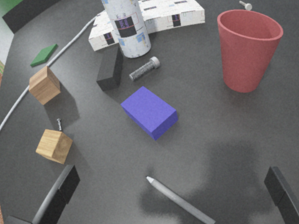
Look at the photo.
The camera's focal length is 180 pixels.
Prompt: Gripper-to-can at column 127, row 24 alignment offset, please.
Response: Left: 69 mm and up: 90 mm

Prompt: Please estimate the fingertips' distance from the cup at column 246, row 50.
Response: Roughly 154 mm

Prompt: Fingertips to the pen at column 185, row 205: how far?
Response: Roughly 99 mm

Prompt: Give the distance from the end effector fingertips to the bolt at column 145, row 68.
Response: Roughly 220 mm

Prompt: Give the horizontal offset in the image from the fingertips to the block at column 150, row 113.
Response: Left: 26 mm

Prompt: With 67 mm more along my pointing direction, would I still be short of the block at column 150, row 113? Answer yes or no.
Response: Yes

